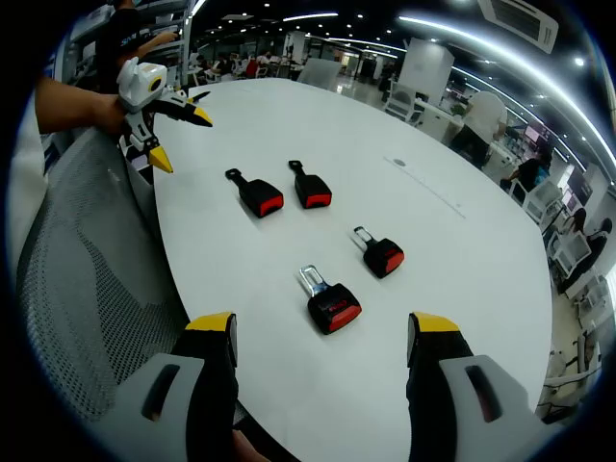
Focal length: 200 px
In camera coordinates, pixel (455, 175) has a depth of 0.669 meters.
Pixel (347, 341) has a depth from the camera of 0.211 meters.
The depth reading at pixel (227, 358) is 0.068 meters.
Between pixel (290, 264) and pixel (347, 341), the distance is 0.126 meters.
